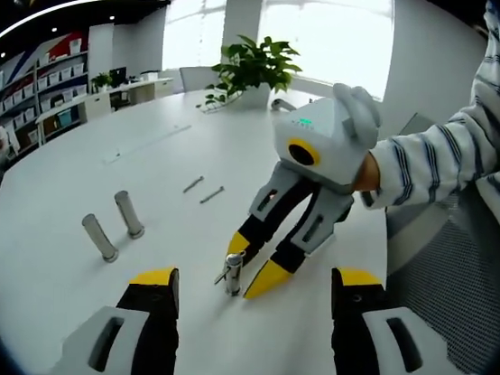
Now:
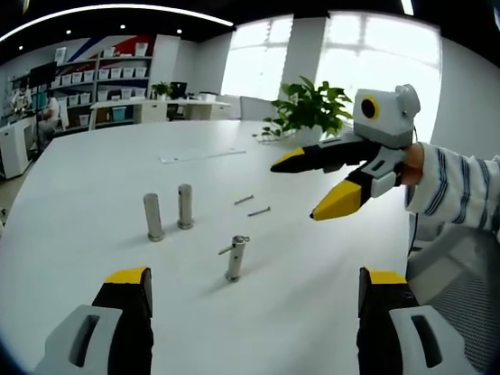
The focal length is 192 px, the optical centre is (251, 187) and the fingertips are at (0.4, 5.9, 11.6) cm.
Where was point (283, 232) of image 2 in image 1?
[241, 214]
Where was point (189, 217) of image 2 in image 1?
[137, 223]
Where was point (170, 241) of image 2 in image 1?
[124, 257]
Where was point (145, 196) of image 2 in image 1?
[84, 219]
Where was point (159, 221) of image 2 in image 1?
[107, 240]
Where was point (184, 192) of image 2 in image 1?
[122, 200]
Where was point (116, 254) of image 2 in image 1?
[81, 287]
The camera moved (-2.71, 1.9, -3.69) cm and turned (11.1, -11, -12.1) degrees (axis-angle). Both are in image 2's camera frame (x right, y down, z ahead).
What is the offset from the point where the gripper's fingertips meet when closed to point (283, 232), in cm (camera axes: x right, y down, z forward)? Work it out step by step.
Same point in image 1: (241, 214)
Lens distortion: too large to triangulate
Estimated depth ≈ 30.6 cm
Right of the camera ≈ 5.2 cm
Down from the camera ≈ 7.4 cm
Offset = (right, down, depth) - fingertips = (5.2, 7.4, 30.6) - (0.4, 5.9, 11.6) = (4.8, 1.5, 19.0) cm
Between the fingers? no
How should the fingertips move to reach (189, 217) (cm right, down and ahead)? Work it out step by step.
Same point in image 1: (137, 223)
Lens distortion: significant, but it mostly cancels in the depth
Corrected for the turn = (137, 223) rotated by (-11.1, 11, 12.1) degrees = (170, 238)
Disparity in y = 238 - 217 = 21 px
Pixels from centre = 238 - 187 = 51 px
Depth = (focal length · move down - pixels from centre · move ahead) / disparity = (192 · 1.9 - 51 · (-3.69)) / 21 = (364.8 - (-188.19)) / 21 = 552.99 / 21 = 26.3 cm
Right of the camera ≈ -8.9 cm
Down from the camera ≈ 4.3 cm
Offset = (right, down, depth) - fingertips = (-8.9, 4.3, 26.3) - (0.4, 5.9, 11.6) = (-9.3, -1.6, 14.7) cm
Between the fingers? no
